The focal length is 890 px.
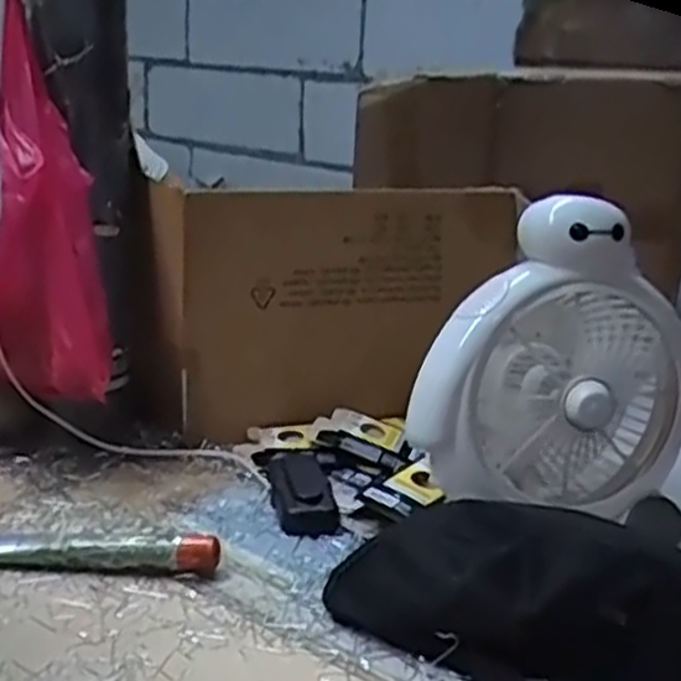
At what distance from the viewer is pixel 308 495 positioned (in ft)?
2.54

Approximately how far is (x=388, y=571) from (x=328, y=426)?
291 millimetres

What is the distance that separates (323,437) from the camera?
2.820 ft

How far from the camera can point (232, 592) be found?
0.66 meters

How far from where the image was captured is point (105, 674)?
1.837 feet

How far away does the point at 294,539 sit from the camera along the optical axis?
730 millimetres

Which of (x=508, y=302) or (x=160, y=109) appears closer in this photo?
(x=508, y=302)

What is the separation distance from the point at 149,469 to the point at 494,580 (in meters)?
0.38

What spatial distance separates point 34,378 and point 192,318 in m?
0.16

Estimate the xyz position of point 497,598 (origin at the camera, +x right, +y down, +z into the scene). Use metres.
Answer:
(0.099, 0.163, 0.564)

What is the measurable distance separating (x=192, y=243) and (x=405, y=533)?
0.37 m

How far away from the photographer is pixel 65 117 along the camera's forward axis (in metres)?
0.78

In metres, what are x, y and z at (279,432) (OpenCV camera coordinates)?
(-0.061, 0.092, 0.883)

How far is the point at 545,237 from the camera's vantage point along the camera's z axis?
0.71 meters

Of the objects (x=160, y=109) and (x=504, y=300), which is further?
(x=160, y=109)

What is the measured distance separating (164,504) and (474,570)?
12.33 inches

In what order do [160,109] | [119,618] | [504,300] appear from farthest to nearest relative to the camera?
[160,109], [504,300], [119,618]

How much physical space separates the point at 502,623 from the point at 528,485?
26.1cm

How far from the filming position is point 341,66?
2196 mm

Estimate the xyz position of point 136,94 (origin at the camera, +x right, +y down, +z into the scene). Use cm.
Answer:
(-62.2, -75.1, 270.2)

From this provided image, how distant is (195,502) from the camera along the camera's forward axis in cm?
77.5

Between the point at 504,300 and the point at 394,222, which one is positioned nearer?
the point at 504,300

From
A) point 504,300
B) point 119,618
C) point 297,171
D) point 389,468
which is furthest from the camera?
point 297,171
